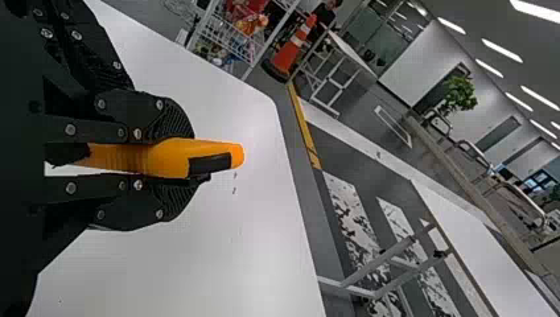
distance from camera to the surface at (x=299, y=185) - 208 centimetres
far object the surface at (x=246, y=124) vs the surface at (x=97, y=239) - the surface at (x=246, y=124)
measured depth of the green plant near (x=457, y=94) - 670 centimetres
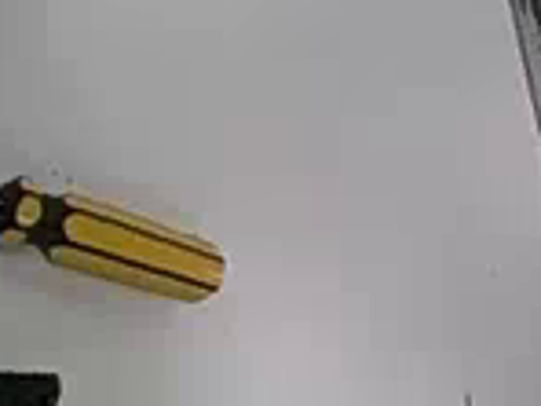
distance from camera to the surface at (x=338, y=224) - 34 centimetres
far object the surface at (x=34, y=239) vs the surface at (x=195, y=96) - the surface at (x=195, y=96)
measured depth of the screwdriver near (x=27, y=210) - 23 centimetres
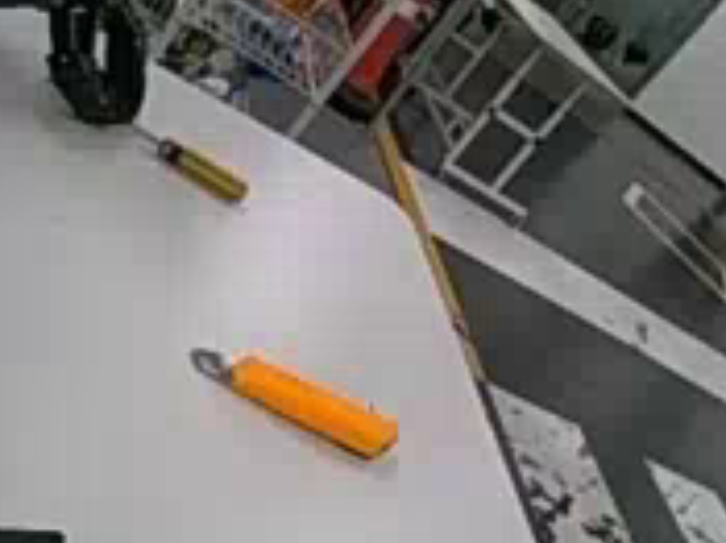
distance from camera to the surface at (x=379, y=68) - 366 centimetres
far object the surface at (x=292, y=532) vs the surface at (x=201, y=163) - the surface at (x=201, y=163)
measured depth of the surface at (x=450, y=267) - 313 centimetres
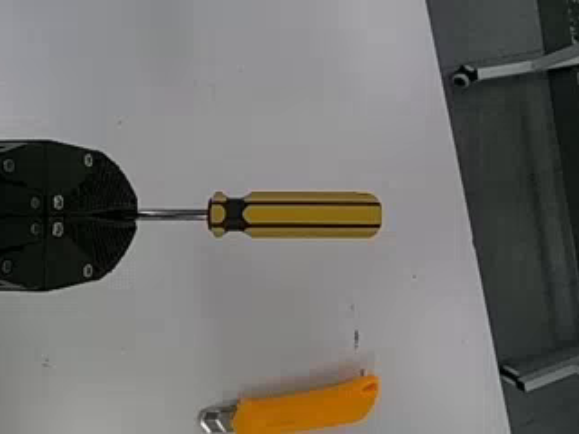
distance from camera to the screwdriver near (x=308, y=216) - 17 centimetres
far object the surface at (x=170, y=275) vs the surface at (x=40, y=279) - the surface at (x=170, y=275)
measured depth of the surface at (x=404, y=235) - 36 centimetres
